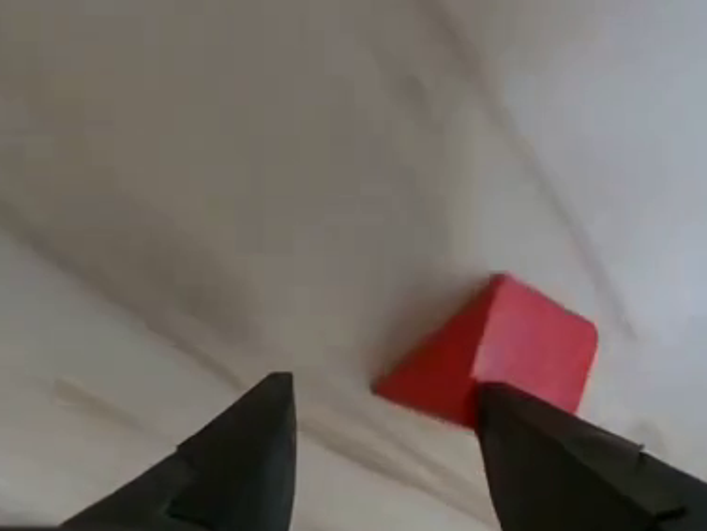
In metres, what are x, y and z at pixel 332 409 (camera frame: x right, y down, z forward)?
(-0.004, 0.031, 0.130)

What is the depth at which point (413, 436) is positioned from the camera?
0.457 feet

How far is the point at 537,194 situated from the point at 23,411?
0.11m

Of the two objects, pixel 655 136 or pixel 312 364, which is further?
pixel 312 364

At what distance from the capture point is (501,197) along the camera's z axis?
0.328 feet

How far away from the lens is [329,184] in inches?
3.72

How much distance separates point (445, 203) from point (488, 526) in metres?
0.12

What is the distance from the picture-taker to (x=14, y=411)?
11.8 centimetres

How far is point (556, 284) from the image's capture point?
0.373ft

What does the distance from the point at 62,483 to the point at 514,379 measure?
103 mm

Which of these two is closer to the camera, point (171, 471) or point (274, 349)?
point (171, 471)

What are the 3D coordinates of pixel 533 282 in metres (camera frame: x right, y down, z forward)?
(0.033, 0.003, 0.113)

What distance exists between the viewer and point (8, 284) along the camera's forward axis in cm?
9.9

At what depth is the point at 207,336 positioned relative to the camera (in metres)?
0.11

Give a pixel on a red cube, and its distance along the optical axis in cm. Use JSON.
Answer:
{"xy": [501, 355], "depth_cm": 11.0}

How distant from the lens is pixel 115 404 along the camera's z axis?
4.75 inches

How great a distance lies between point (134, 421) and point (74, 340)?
2.6 centimetres
